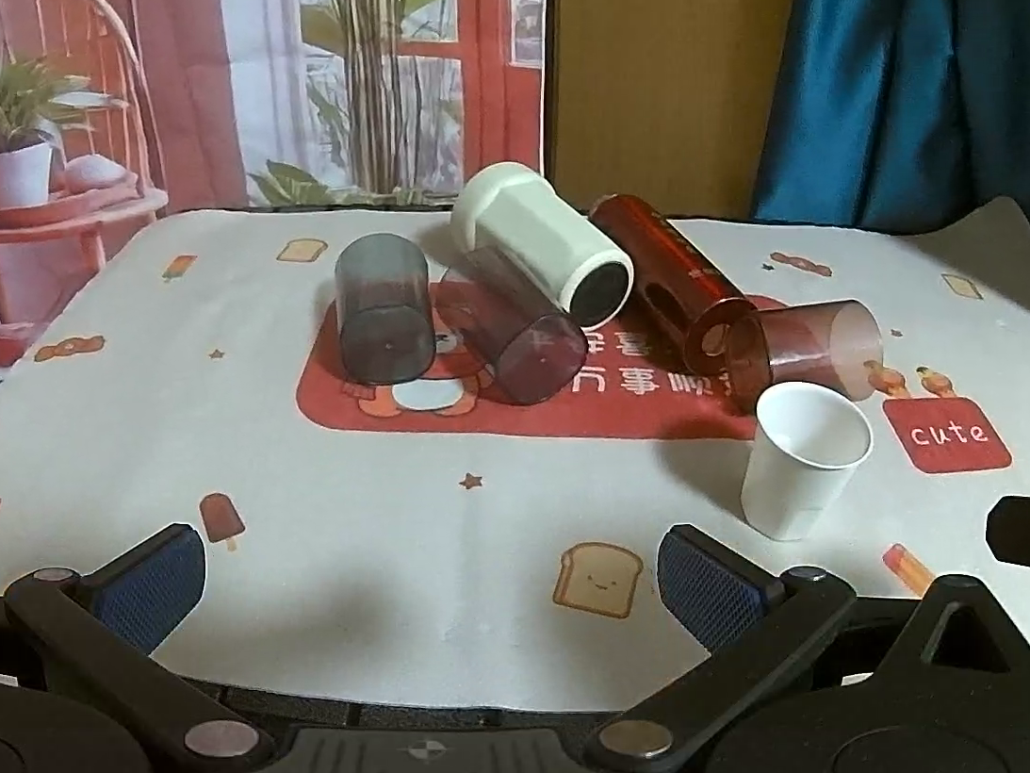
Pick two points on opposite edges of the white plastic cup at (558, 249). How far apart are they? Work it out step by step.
Physical size ≈ 14.9 cm
Edges: (462, 188), (629, 294)
Size in the image = √((629 - 462)² + (294 - 188)²) = 198 px
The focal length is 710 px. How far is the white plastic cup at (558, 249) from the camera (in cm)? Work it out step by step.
Depth = focal length · physical size / size in the image = 710 · 14.9 / 198 = 53.4 cm
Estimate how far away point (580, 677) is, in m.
0.283
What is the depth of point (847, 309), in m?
0.394
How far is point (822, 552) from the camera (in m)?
0.324
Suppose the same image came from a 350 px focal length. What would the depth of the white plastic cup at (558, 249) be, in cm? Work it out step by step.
Depth = focal length · physical size / size in the image = 350 · 14.9 / 198 = 26.3 cm
